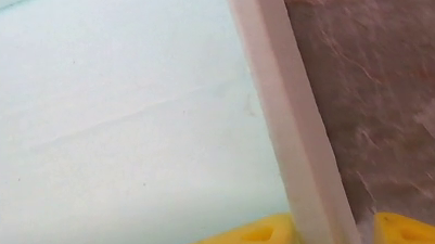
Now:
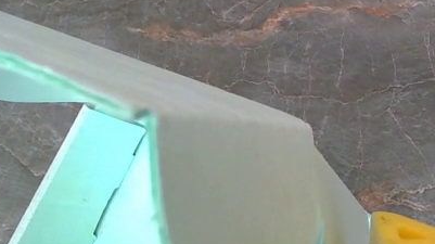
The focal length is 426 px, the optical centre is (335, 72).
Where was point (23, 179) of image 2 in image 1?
out of view
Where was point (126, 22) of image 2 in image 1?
out of view
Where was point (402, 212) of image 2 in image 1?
[296, 11]
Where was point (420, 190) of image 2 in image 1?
out of view
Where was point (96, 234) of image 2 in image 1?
out of view
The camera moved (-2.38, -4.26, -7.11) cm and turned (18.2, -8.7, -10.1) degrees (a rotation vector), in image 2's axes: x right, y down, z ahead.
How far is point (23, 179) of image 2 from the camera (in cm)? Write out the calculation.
Match in image 1: out of view, so can't triangulate
Estimated depth ≈ 25.3 cm
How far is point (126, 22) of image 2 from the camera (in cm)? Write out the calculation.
Match in image 1: out of view, so can't triangulate
Estimated depth ≈ 27.2 cm
